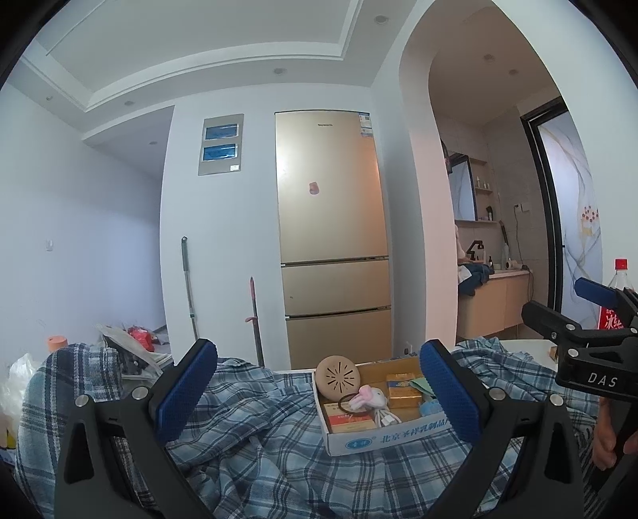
Camera distance of the point at 282,96, in cm?
approximately 159 centimeters
How far is the round tan disc at 338,377 away from the small pink-and-white plush at 368,397, in cm?
approximately 8 centimeters
Find the distance between the blue plaid cloth at 255,443 and the gold pack at 403,389. Use cm.
approximately 24 centimeters
Which is at less depth: the blue plaid cloth at 255,443 or the round tan disc at 338,377?
the blue plaid cloth
